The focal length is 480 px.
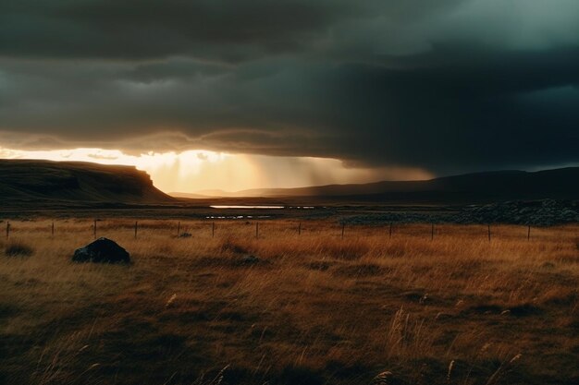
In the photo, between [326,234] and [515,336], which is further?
[326,234]

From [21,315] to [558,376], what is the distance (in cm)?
971

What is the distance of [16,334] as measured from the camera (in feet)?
27.9

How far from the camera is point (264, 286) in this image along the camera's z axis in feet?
40.7

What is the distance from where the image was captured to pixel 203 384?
22.2 ft

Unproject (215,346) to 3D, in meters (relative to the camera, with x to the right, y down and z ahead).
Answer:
(-1.26, 2.62, 8.19)

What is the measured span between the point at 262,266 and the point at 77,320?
7.51 meters

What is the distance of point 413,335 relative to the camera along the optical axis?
350 inches

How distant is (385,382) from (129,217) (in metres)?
70.0

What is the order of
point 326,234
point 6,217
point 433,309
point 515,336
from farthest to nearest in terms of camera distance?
point 6,217
point 326,234
point 433,309
point 515,336

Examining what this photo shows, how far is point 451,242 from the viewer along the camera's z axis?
2453 cm

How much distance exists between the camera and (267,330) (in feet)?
29.7

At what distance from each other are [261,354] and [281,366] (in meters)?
0.58

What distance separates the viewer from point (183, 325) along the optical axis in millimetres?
9344

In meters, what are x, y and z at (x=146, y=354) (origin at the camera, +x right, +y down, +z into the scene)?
(-2.32, 2.63, 7.84)

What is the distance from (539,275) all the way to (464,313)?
5.78 m

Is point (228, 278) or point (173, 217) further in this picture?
point (173, 217)

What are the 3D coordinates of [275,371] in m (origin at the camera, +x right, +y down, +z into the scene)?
(-0.21, 2.68, 7.23)

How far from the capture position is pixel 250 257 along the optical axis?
56.6ft

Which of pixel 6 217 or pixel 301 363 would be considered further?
pixel 6 217

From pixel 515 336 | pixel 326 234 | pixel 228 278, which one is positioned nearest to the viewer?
pixel 515 336

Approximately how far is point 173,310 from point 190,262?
701cm

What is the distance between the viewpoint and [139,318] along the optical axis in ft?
31.4
